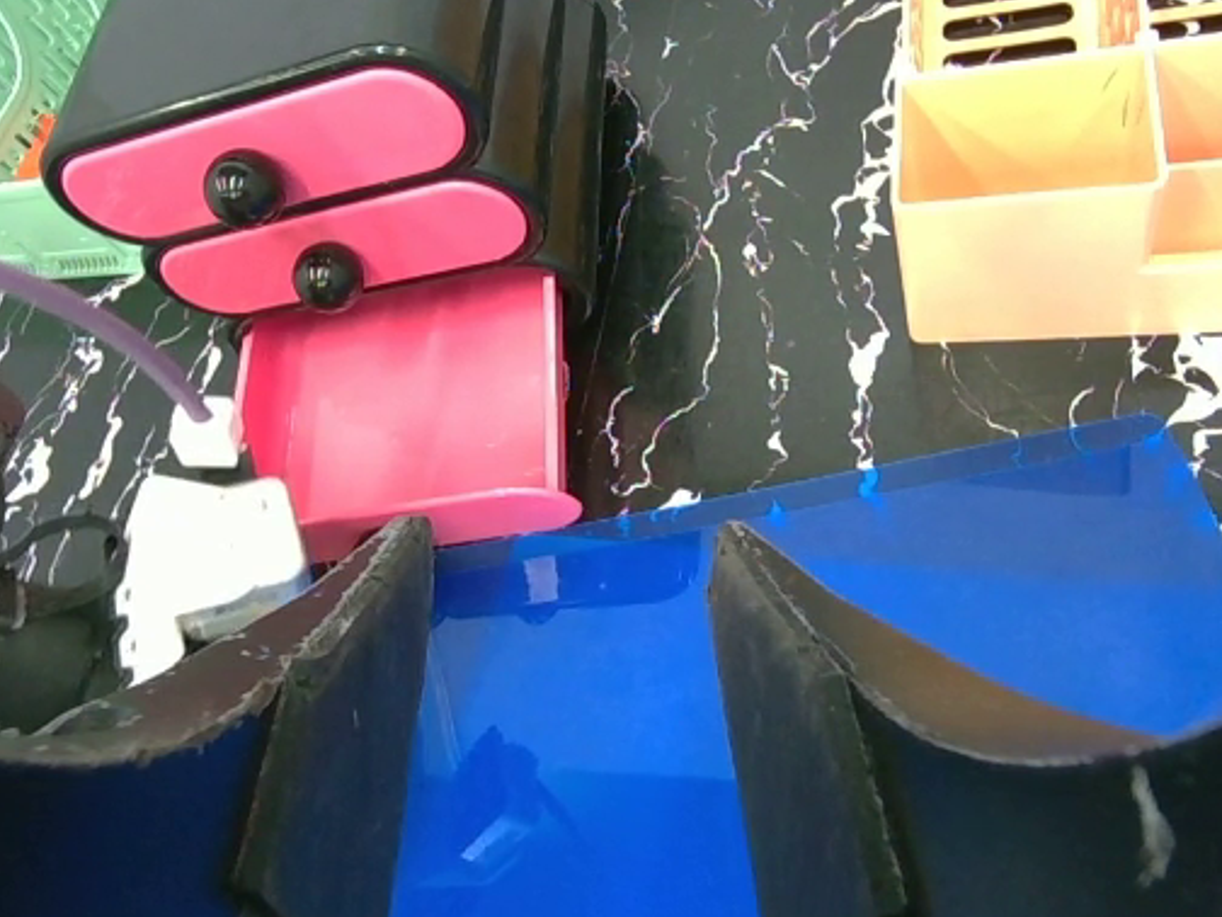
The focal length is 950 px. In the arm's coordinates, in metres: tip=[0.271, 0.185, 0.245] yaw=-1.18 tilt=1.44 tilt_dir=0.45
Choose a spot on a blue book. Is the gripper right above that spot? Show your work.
Blue book: at (1000, 631)
Where the gripper would land: (820, 801)
Gap right in the picture ≈ 0.070 m
Gap up in the picture ≈ 0.051 m
Picture right, in the arm's axes = (cos(yaw), sin(yaw)) = (cos(-1.18), sin(-1.18)) = (0.381, -0.925)
Picture up, in the arm's axes = (-sin(yaw), cos(yaw)) = (0.925, 0.381)
Move = gap right × picture right + gap up × picture up = 0.070 × (0.381, -0.925) + 0.051 × (0.925, 0.381) = (0.074, -0.045) m
New position = tip + move = (0.271, 0.185) + (0.074, -0.045) = (0.345, 0.140) m
Length of the move = √(0.074² + (-0.045)²) = 0.087 m
Lined up (within 0.02 m)? 0.087 ≥ 0.02, so no
